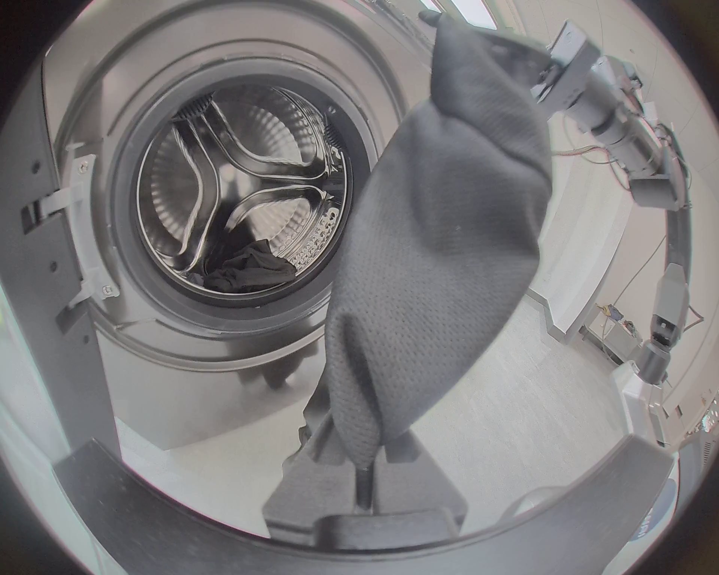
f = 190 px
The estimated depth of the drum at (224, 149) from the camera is 291 mm.
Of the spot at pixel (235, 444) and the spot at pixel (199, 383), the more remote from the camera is the spot at pixel (235, 444).
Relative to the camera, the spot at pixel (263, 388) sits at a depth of 332 mm.
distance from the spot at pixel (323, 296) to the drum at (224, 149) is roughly 364 mm
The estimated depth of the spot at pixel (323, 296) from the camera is 311 mm.
